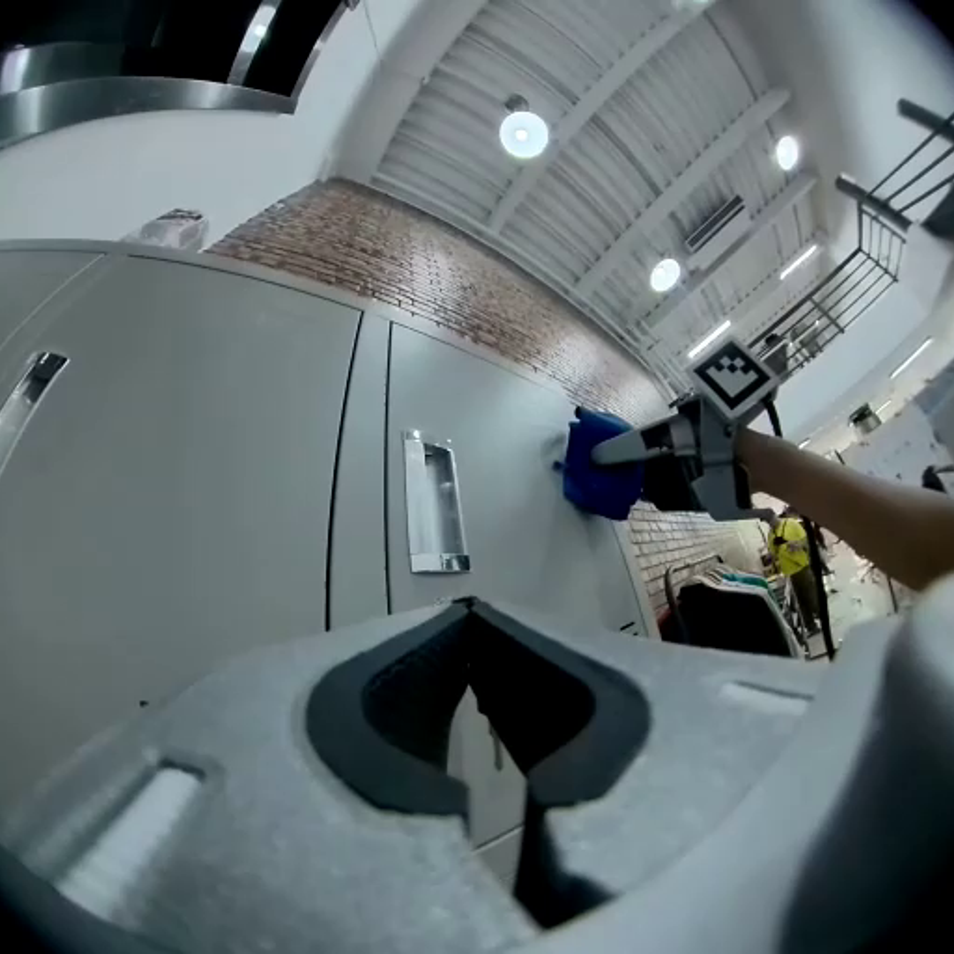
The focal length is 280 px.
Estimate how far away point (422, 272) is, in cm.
143.4
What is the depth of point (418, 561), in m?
0.160
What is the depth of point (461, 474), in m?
0.216
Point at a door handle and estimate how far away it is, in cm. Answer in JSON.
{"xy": [431, 502], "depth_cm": 18.8}
